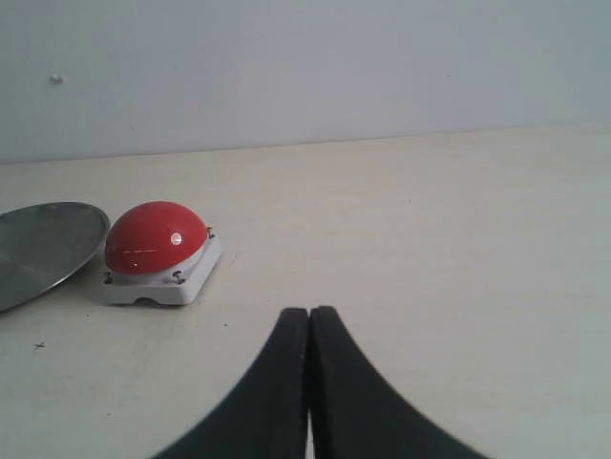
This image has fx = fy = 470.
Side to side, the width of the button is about ten centimetres.
